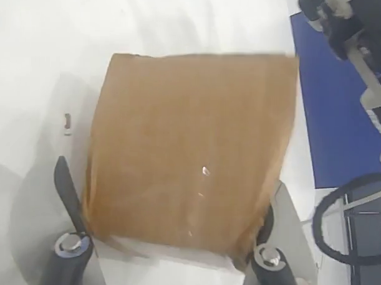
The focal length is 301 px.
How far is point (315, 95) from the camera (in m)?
0.662
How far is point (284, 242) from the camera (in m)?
0.102
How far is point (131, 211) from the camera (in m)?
0.115
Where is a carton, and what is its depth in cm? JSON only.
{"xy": [190, 149], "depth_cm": 10.9}
